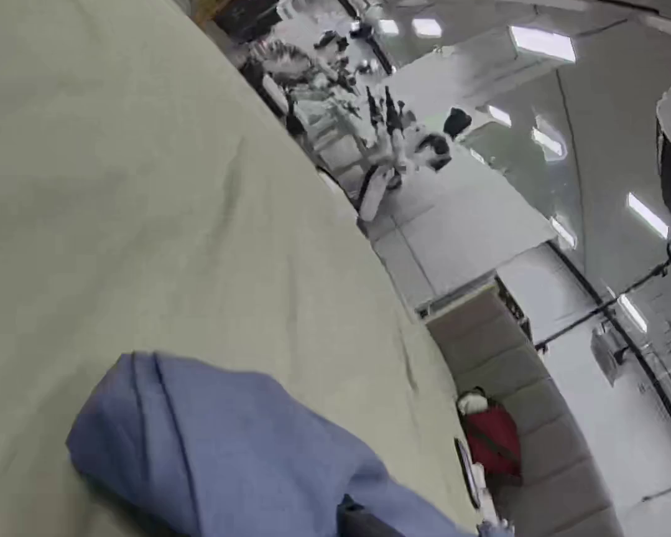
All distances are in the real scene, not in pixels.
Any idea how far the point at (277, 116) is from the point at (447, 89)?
approximately 3.55 meters
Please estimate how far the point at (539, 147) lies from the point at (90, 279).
approximately 9.47 meters
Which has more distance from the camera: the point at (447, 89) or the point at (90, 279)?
the point at (447, 89)
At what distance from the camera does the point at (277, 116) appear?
approximately 3.55 meters
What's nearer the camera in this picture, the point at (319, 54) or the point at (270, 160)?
the point at (270, 160)
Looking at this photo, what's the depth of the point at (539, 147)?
approximately 7.53 meters
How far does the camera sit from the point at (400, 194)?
approximately 3.95 meters
